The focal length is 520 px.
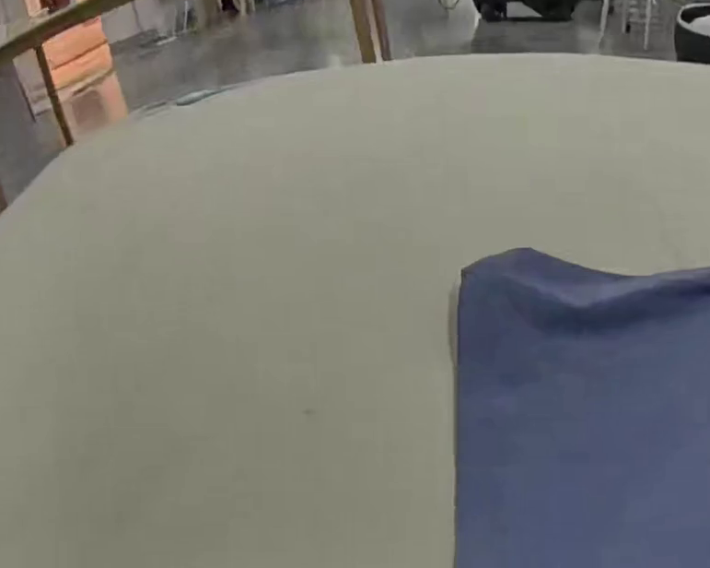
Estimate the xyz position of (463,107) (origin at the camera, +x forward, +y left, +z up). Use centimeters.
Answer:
(59.1, -11.4, 20.8)

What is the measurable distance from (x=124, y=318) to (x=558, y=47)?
9.443 ft

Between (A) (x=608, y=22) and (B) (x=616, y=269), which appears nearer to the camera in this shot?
(B) (x=616, y=269)

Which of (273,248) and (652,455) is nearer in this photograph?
(652,455)

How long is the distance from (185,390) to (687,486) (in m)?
0.271

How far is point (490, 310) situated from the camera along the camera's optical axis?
284 mm

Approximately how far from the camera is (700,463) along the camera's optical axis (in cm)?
17.8

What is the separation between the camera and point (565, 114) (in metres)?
0.533

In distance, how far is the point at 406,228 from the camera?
1.264 ft

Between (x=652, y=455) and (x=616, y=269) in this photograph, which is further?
(x=616, y=269)

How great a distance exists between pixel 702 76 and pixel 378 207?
0.587 m

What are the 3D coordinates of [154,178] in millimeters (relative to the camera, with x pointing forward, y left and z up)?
(624, 248, 132)

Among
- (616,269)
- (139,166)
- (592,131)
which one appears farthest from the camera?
(139,166)

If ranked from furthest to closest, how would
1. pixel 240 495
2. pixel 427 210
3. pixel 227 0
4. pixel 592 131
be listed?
pixel 227 0 > pixel 592 131 > pixel 427 210 > pixel 240 495

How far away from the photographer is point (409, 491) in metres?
0.211

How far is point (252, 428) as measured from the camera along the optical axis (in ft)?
0.866

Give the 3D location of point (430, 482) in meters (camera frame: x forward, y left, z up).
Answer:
(0.211, -0.030, -0.084)

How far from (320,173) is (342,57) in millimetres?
3038

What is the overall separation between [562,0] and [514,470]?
361.8 centimetres

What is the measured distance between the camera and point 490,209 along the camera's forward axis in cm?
38.4

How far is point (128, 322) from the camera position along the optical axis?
38.1 centimetres

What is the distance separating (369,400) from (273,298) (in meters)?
0.122

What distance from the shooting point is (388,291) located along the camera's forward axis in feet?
1.077
